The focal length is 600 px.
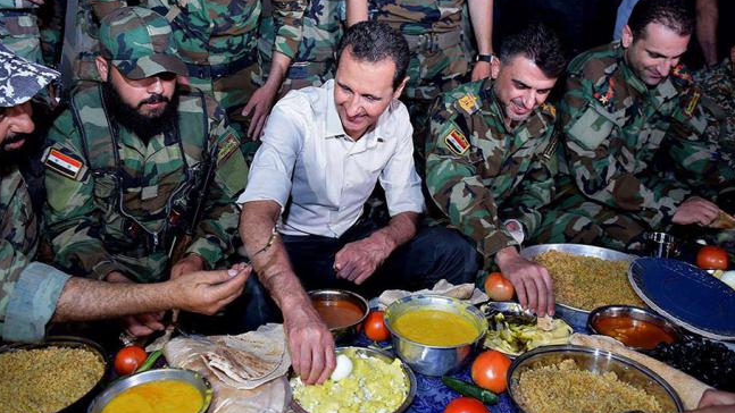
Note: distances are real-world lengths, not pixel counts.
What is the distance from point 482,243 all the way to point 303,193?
994 millimetres

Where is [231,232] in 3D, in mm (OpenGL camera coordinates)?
(-724, -136, -3149)

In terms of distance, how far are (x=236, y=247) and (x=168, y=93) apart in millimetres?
975

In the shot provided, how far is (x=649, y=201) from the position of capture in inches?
153

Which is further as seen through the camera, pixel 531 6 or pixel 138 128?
pixel 531 6

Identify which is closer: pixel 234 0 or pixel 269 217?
pixel 269 217

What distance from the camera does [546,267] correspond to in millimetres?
2825

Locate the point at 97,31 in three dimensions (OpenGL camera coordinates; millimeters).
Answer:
(-1683, 1093, -3665)

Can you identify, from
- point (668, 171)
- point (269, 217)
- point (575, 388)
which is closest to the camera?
point (575, 388)

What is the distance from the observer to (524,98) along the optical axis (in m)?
3.40

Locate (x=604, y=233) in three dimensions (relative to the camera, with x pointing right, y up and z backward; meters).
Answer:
(1.58, -0.18, -4.01)

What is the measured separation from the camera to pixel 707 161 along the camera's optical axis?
4.42m

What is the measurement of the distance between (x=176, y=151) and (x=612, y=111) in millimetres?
2870

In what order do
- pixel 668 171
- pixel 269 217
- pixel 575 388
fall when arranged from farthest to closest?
pixel 668 171, pixel 269 217, pixel 575 388

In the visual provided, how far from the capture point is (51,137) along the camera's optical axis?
2.83 m

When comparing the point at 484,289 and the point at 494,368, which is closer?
the point at 494,368

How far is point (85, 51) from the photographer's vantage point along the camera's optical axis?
372 centimetres

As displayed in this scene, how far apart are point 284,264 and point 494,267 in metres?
1.40

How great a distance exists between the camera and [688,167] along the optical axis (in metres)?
4.53

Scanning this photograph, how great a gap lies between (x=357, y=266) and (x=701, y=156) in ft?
9.93

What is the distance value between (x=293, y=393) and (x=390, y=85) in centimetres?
159

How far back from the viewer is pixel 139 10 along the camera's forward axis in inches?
116

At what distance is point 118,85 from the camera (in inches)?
112
